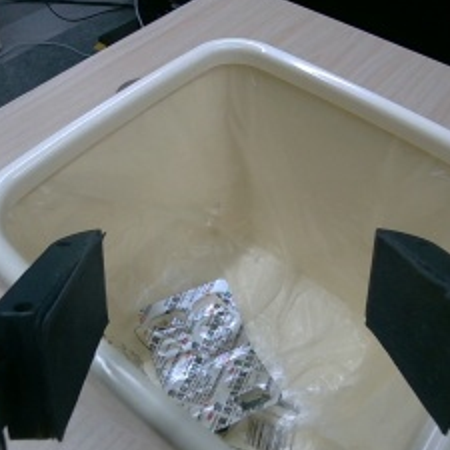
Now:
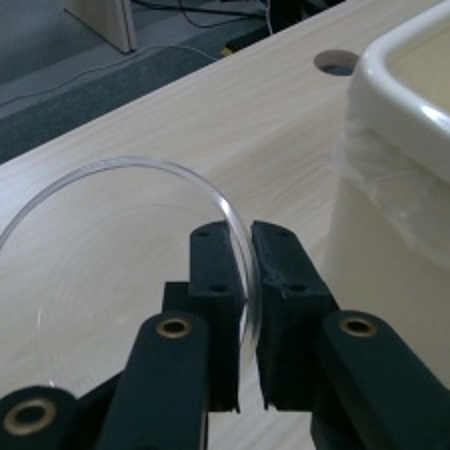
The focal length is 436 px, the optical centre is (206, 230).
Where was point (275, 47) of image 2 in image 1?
[79, 78]
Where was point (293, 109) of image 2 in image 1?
hidden
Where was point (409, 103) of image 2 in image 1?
[5, 264]
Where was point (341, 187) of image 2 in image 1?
hidden
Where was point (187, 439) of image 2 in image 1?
on the gripper
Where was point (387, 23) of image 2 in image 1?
[197, 43]
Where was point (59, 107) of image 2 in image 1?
out of view
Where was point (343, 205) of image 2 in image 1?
hidden
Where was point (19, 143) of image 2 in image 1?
out of view
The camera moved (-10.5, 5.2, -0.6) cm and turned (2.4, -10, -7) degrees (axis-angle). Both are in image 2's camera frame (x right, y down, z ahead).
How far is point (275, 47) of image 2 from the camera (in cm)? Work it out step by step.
Match in image 1: (79, 78)
Lens distortion: small
With the camera's turn undone = (79, 78) rotated by (-2.4, 10, 7) degrees = (177, 93)
Parallax in x = 177 − 275 = -98 px
Pixels from centre = 177 − 206 = -29 px
Depth = (focal length × move right − pixels from centre × move ahead) / parallax = (436 × (-10.5) − (-29) × (-0.6)) / (-98) = (-4578 − 17.4) / (-98) = -4595.4 / (-98) = 46.9 cm
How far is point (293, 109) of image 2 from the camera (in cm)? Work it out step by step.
Match in image 1: hidden, so can't triangulate
Estimated depth ≈ 39.2 cm
